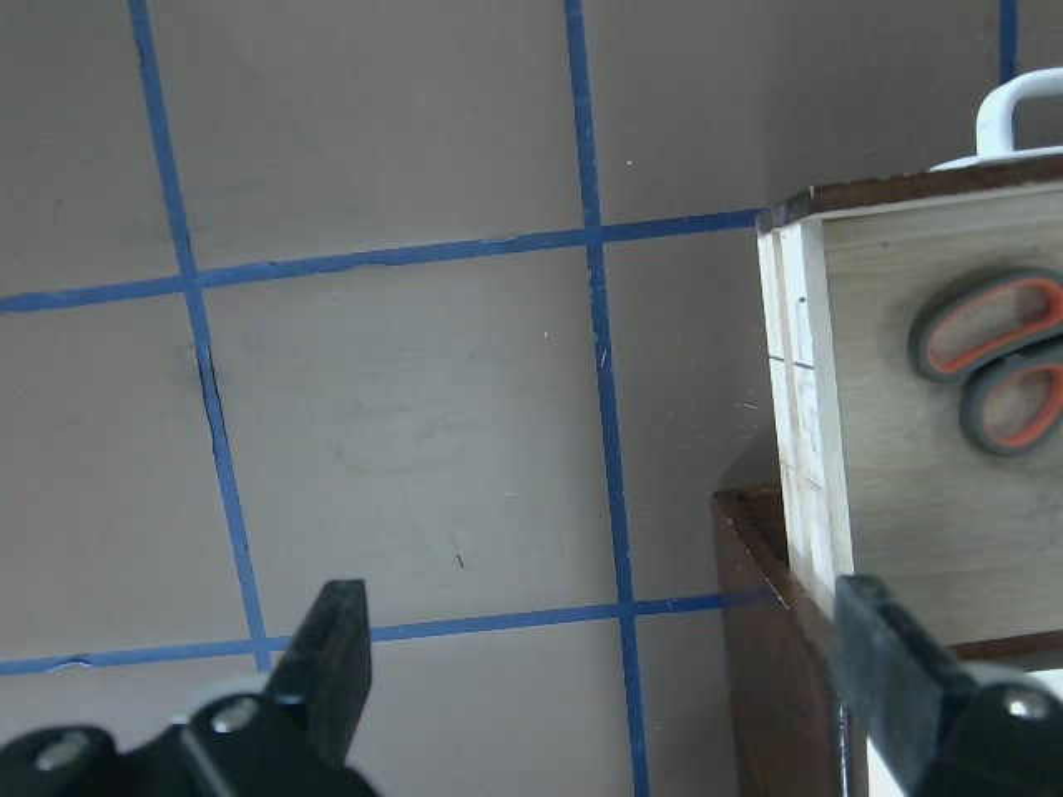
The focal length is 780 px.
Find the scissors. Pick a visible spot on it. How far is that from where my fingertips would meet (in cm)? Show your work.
Where the fingertips would meet: pixel (600, 585), depth ≈ 15.9 cm
Scissors: pixel (990, 331), depth ≈ 33.8 cm
Forward = object depth − fingertip depth = 33.8 − 15.9 = 17.9 cm
Right of the fingertips ≈ 18.3 cm
Down from the fingertips ≈ -6.7 cm
Total distance = √(forward² + right² + down²) = √(17.9² + 18.3² + (-6.7)²) = 26.5 cm
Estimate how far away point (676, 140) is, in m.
0.439
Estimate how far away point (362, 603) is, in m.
0.138
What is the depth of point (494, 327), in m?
0.459
